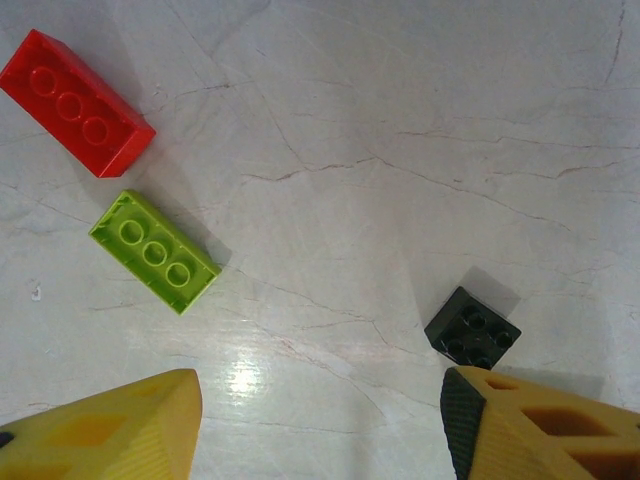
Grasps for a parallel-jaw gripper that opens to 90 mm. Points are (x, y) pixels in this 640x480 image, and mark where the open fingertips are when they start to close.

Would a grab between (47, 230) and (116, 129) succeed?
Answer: No

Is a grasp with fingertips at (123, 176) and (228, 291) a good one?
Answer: No

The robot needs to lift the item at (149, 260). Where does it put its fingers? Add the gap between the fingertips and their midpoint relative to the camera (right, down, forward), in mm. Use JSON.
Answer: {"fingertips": [[132, 284], [193, 213]], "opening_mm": 54, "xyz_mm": [-82, 5, 210]}

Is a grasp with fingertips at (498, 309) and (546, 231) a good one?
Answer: No

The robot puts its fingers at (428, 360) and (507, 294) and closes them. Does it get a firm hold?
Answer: Yes

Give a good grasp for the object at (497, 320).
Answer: [[420, 360], [516, 294]]

